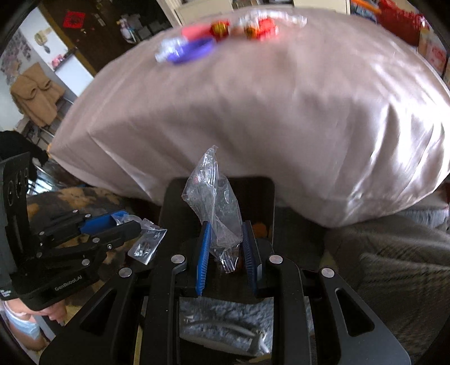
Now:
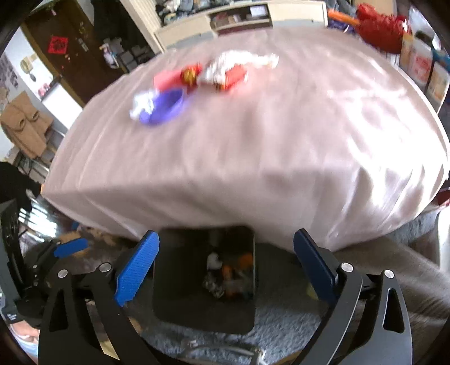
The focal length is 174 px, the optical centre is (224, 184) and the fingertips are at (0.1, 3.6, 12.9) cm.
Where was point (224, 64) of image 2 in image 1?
[257, 15]
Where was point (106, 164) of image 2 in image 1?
[125, 100]
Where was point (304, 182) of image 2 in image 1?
[339, 107]
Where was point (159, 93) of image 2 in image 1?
[187, 41]
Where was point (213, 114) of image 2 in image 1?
[245, 53]
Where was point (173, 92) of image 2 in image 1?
[202, 40]
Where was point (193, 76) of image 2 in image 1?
[223, 27]
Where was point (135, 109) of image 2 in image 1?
[162, 53]
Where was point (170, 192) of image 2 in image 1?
[195, 115]
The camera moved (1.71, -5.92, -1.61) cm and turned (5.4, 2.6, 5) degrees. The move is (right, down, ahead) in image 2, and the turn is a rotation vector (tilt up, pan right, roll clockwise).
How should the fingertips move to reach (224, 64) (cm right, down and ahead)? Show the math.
Same point in image 1: (257, 15)
Lens distortion: too large to triangulate
Depth ≈ 17.9 cm
Right of the camera ≈ 0.0 cm
Down from the camera ≈ -15.0 cm
Offset = (right, down, depth) − fingertips = (0.0, -15.0, 17.9) − (0.1, 3.6, 12.9) = (-0.1, -18.6, 5.0) cm
Between the fingers? no
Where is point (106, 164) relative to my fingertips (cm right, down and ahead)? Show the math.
Same point in image 1: (125, 100)
Lens distortion: too large to triangulate
Depth ≈ 22.2 cm
Right of the camera ≈ -18.3 cm
Down from the camera ≈ -3.1 cm
Offset = (right, down, depth) − fingertips = (-18.3, -3.1, 22.2) − (0.1, 3.6, 12.9) = (-18.4, -6.7, 9.3) cm
Between the fingers? no
